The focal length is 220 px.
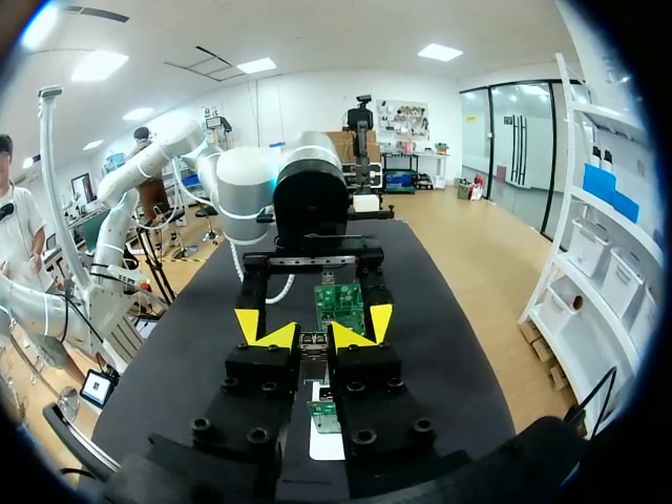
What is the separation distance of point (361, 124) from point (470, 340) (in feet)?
7.61

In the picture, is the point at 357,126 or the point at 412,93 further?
the point at 412,93

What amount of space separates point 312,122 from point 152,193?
3053 mm

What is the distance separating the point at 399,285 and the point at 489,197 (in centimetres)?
430.7

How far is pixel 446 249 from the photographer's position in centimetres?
197.4

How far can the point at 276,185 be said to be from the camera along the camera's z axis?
0.18 m

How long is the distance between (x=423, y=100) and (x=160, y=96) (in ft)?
17.81

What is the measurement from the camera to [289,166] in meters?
0.19

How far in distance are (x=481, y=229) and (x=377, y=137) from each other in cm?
257.4

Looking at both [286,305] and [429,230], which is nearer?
[286,305]

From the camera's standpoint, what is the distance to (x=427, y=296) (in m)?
0.43

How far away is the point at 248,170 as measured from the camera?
291 mm

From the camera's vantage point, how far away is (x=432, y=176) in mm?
3877

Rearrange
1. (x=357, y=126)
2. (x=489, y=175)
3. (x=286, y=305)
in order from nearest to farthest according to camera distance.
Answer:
(x=286, y=305) → (x=357, y=126) → (x=489, y=175)

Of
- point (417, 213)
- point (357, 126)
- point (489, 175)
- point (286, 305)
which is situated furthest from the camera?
point (489, 175)

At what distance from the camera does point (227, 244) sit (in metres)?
0.75

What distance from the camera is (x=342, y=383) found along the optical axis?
0.07m

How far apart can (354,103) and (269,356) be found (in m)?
4.44

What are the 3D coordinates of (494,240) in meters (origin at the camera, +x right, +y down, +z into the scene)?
(1.992, -0.044, 2.007)

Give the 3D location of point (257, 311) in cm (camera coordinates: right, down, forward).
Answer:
(-5.1, 5.3, 16.7)

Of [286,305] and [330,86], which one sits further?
[330,86]

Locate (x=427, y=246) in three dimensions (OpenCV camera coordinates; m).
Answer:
(1.070, 0.014, 2.070)

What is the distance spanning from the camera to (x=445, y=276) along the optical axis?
1610mm
